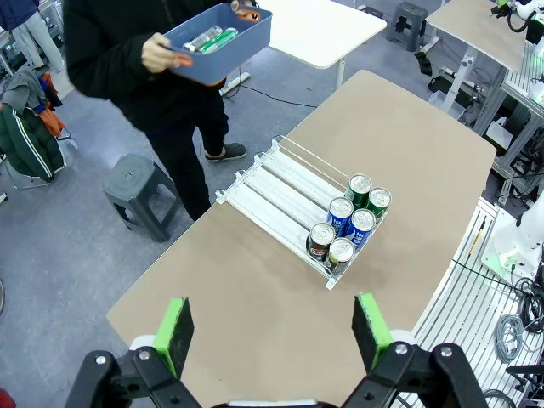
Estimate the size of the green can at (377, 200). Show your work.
Real size ≈ 6.1 cm
Opposite edges: (371, 212), (385, 188)
Size in the image = √((385 − 371)² + (212 − 188)²) = 28 px
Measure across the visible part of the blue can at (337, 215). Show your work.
Real size ≈ 4.7 cm
Opposite edges: (328, 212), (348, 220)
Size in the image = √((348 − 328)² + (220 − 212)²) = 22 px
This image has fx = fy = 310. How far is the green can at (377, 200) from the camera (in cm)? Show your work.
Distance = focal length × real size / size in the image = 310 × 6.1 / 28 = 67.5 cm
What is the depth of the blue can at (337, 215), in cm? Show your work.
Distance = focal length × real size / size in the image = 310 × 4.7 / 22 = 66.2 cm
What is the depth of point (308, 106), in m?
2.213
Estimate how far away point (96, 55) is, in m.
0.641
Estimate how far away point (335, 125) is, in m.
0.925
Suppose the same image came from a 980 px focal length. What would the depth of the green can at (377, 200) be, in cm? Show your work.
Distance = focal length × real size / size in the image = 980 × 6.1 / 28 = 213.5 cm
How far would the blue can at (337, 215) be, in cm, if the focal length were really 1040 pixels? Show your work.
Distance = focal length × real size / size in the image = 1040 × 4.7 / 22 = 222.2 cm
